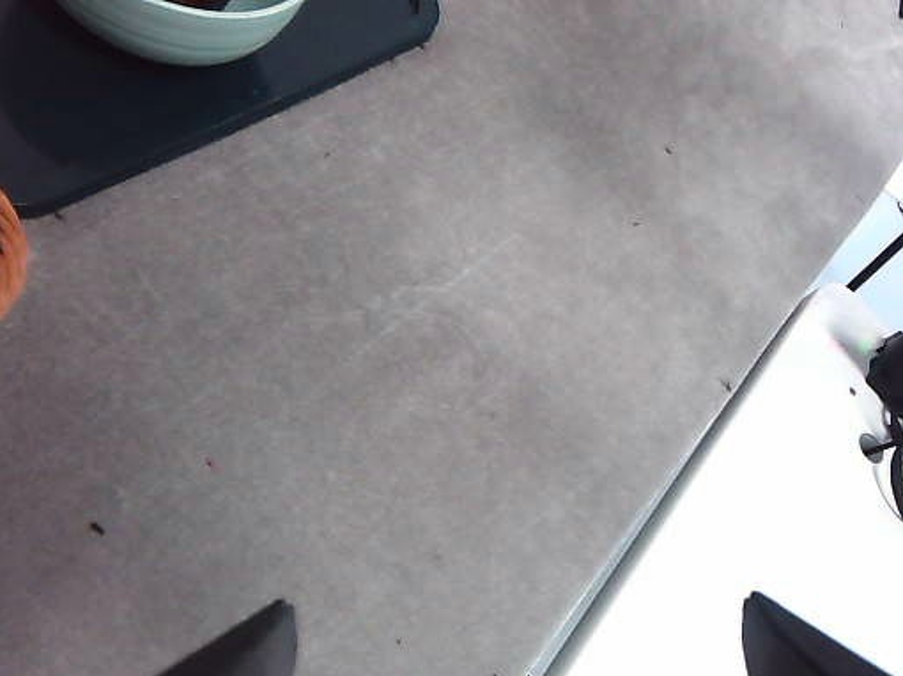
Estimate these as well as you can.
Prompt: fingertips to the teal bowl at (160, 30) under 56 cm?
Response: Yes.

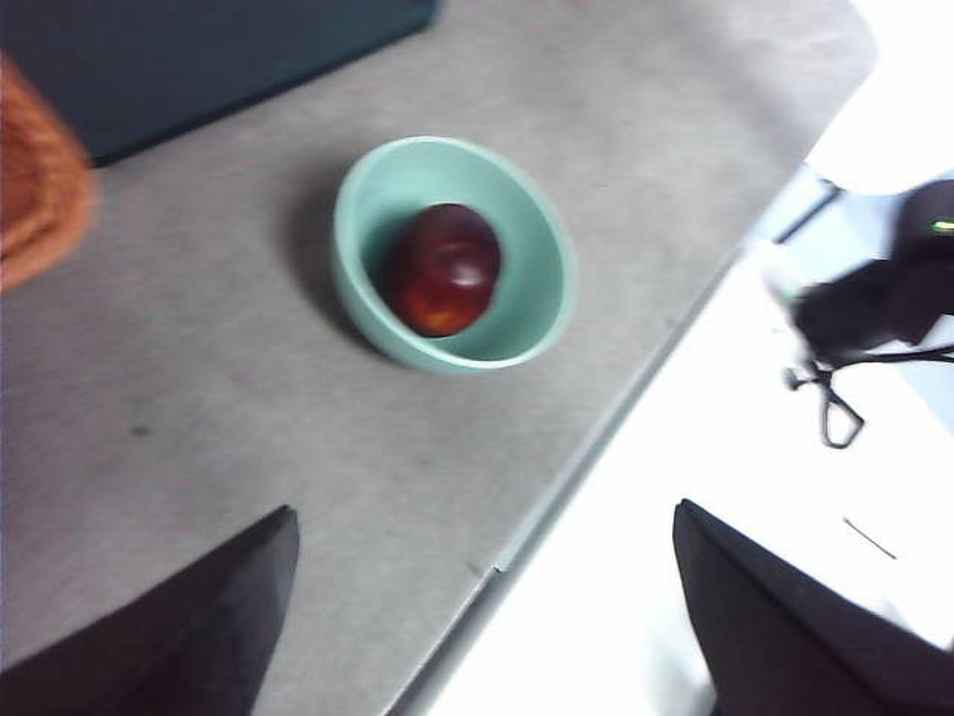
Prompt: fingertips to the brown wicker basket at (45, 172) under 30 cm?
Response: Yes.

